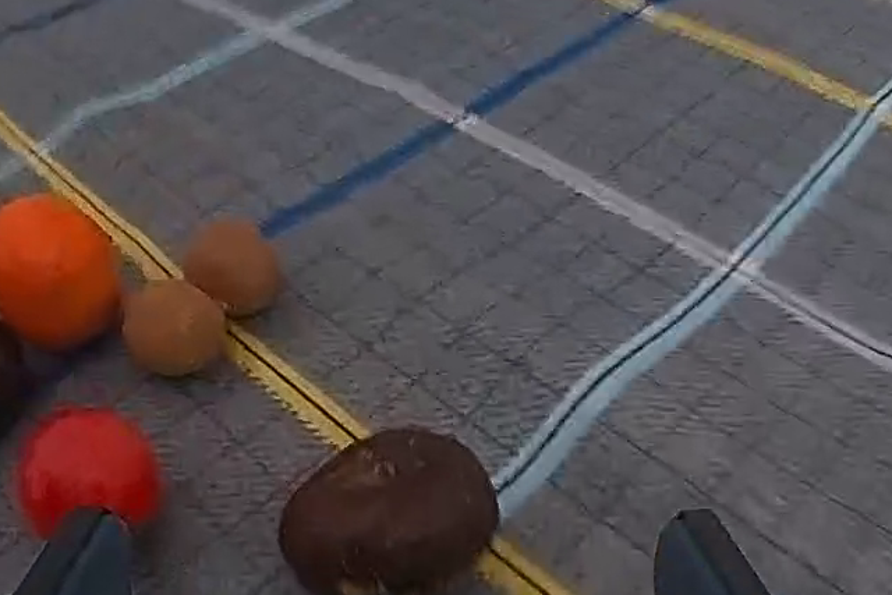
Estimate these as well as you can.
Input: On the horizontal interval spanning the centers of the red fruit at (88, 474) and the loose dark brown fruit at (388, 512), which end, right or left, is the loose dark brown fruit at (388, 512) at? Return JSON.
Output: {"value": "right"}
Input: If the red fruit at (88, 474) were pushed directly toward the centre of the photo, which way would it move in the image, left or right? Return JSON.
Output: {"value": "right"}
